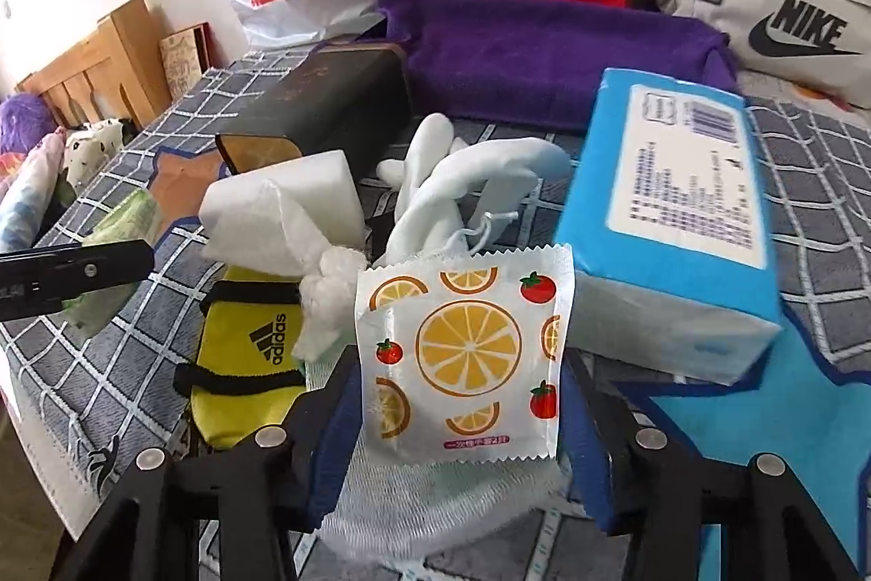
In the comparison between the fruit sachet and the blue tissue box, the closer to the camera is the fruit sachet.
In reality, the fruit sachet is 2 inches wide.
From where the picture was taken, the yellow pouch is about 7 inches away.
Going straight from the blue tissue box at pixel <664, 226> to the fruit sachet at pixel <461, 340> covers 3 inches.
